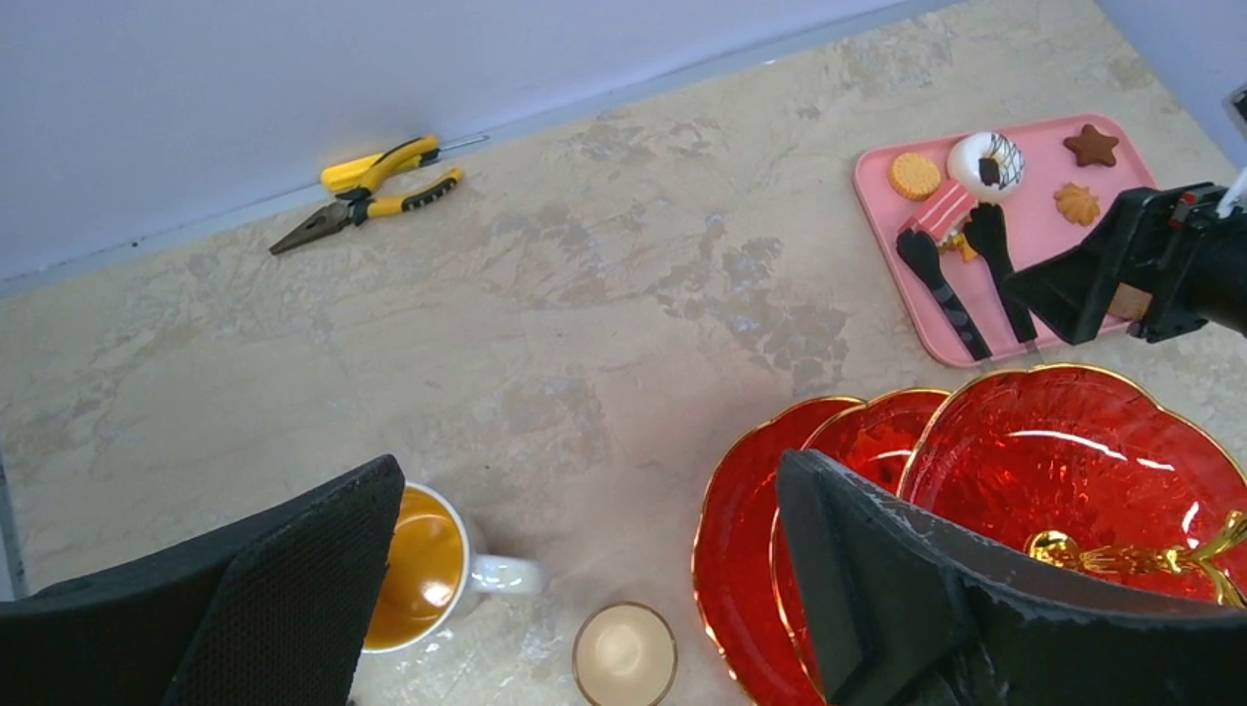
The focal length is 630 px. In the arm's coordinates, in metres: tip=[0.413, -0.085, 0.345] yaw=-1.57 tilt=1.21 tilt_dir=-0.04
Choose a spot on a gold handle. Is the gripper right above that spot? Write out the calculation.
Gold handle: pixel (1102, 558)
Spot straight below the gripper: (574, 564)
Offset right in the picture ~ 0.193 m
Offset up in the picture ~ -0.014 m
Picture right, in the arm's axes = (cos(yaw), sin(yaw)) = (cos(-1.57), sin(-1.57)) = (0.001, -1.000)
Picture up, in the arm's axes = (-sin(yaw), cos(yaw)) = (1.000, 0.001)
Move = offset right * picture right + offset up * picture up = 0.193 * (0.001, -1.000) + (-0.014) * (1.000, 0.001) = (-0.014, -0.193) m
Goal = tip + move = (0.413, -0.085) + (-0.014, -0.193) = (0.399, -0.278) m
Distance to move = sqrt((-0.014)**2 + (-0.193)**2) = 0.194 m
Lined up (within 0.02 m)? 0.194 >= 0.02, so no
